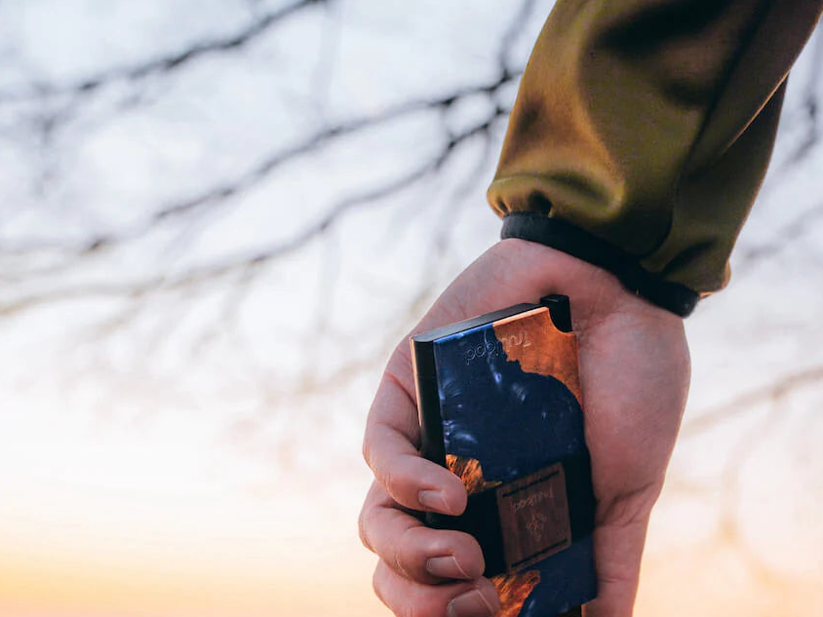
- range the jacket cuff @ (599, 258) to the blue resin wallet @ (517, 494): 83 millimetres
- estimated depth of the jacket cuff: 358 millimetres
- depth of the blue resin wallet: 337 millimetres
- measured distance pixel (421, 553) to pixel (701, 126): 159 millimetres
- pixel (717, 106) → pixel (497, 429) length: 125 millimetres
